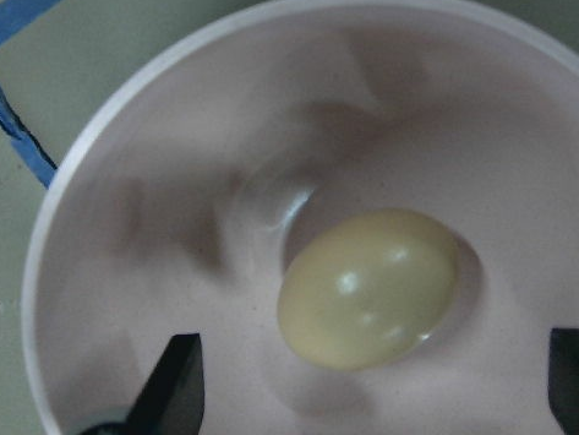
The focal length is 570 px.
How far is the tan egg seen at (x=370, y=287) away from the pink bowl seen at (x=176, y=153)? About 2.6 inches.
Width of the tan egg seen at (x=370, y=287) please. About 1.6 inches.
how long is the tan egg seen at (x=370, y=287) About 2.3 inches.
